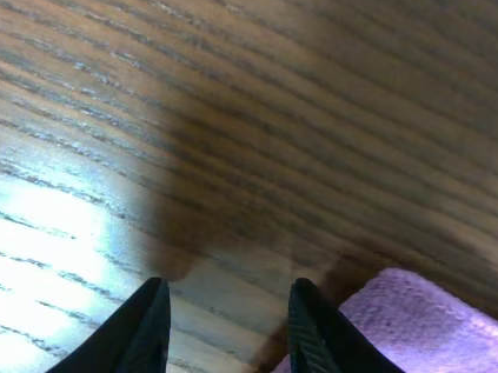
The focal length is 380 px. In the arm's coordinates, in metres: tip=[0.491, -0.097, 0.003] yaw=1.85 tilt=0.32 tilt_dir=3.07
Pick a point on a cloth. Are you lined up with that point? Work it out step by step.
Cloth: at (436, 335)
Going straight down, the gripper lands at: (218, 278)
Error right in the picture ≈ 0.059 m
Error up in the picture ≈ -0.015 m
Picture right, in the arm's axes = (cos(yaw), sin(yaw)) = (cos(1.85), sin(1.85)) = (-0.276, 0.961)
Picture up, in the arm's axes = (-sin(yaw), cos(yaw)) = (-0.961, -0.276)
Move = error right × picture right + error up × picture up = 0.059 × (-0.276, 0.961) + (-0.015) × (-0.961, -0.276) = (-0.002, 0.061) m
Target = tip + move = (0.491, -0.097) + (-0.002, 0.061) = (0.489, -0.036) m
Distance to move = √((-0.002)² + 0.061²) = 0.061 m
Lined up (within 0.02 m)? 0.061 ≥ 0.02, so no
